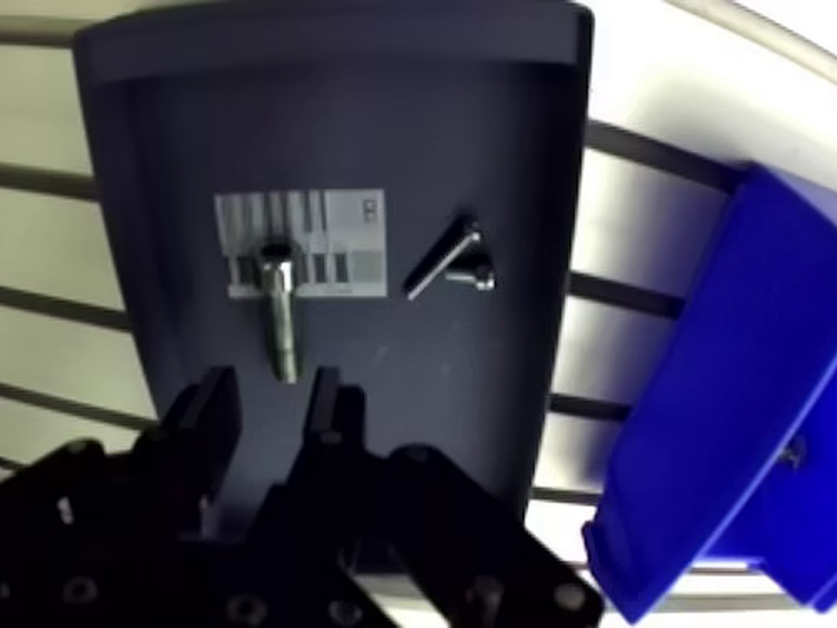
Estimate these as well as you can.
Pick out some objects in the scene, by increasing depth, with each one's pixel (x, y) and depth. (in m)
silver metal bolt: [568, 597], 0.090 m
dark gray tray: [450, 109], 0.167 m
silver metal bolt: [274, 261], 0.179 m
silver metal bolt: [481, 278], 0.188 m

